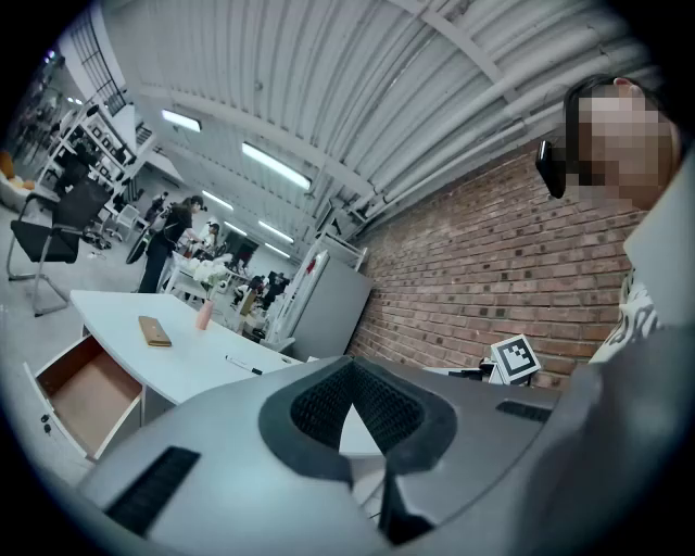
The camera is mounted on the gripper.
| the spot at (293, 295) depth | 179.6 centimeters |
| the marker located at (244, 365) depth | 51.4 centimeters |
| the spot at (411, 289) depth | 117.5 centimeters |
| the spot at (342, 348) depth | 139.3 centimeters |
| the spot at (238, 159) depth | 262.4 centimeters |
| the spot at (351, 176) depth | 214.9 centimeters |
